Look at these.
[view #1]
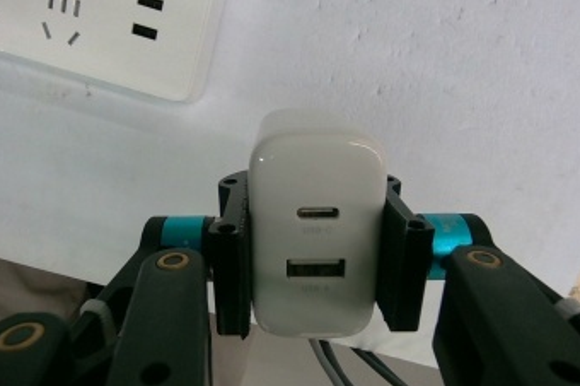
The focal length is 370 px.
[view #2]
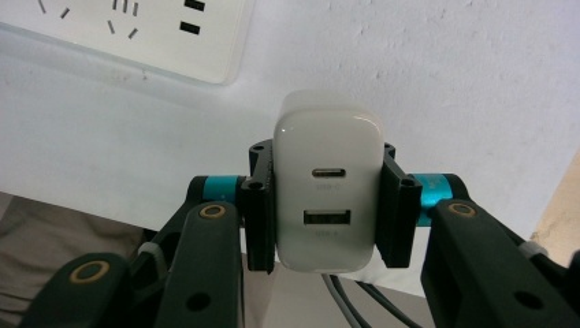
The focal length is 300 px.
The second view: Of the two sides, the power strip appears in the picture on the left.
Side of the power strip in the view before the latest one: left.
